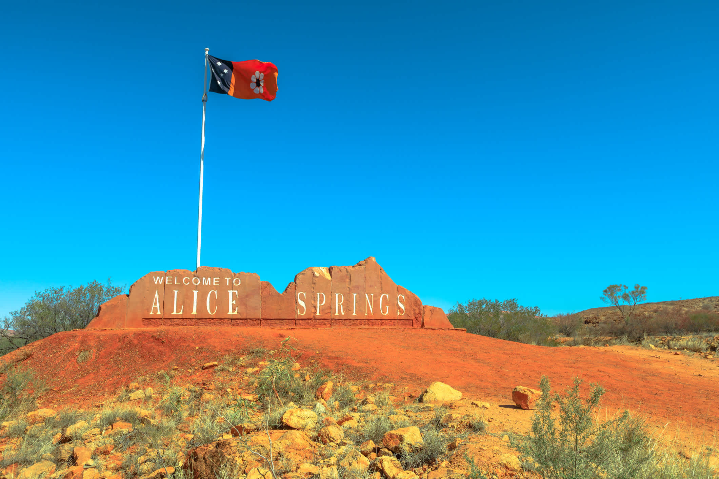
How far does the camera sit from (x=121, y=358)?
10.3 meters

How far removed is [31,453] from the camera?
17.7 ft

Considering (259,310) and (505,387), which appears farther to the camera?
(259,310)

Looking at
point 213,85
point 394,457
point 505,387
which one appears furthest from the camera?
point 213,85

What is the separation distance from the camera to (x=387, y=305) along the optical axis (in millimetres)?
14773

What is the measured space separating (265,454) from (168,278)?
10233 mm

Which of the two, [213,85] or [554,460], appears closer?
[554,460]

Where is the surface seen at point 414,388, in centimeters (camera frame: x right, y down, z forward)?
(100, 272, 807)

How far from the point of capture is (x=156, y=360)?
10148 millimetres

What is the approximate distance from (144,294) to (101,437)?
8.07 m

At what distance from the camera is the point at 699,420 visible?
269 inches

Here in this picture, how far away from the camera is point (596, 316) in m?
39.0

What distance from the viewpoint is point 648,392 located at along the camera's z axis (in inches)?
340

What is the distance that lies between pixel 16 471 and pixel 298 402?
12.0 ft

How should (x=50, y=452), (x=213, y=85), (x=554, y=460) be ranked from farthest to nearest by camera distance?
1. (x=213, y=85)
2. (x=50, y=452)
3. (x=554, y=460)

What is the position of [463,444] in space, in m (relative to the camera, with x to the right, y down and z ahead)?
(1.12, 2.20, 4.72)

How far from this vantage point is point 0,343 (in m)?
14.8

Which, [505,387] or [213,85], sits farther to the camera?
[213,85]

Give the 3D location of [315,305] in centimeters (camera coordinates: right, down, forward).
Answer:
(-142, 210, 1416)

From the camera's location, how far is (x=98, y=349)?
10602 millimetres

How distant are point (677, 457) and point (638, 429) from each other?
37cm

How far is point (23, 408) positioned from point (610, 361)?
43.0ft

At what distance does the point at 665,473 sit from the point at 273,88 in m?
16.8
